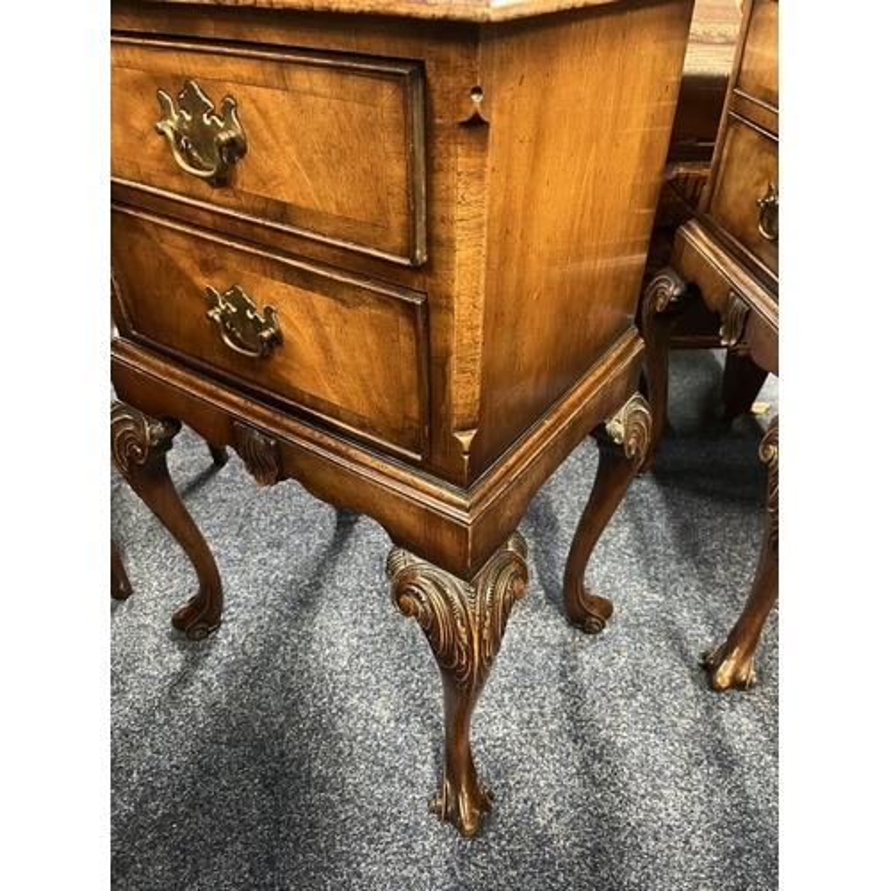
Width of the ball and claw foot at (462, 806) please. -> 62 mm
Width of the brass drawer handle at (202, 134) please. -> 79 mm
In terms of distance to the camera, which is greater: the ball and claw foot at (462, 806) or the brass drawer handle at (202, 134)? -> The ball and claw foot
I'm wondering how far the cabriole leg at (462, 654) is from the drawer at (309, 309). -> 313 mm
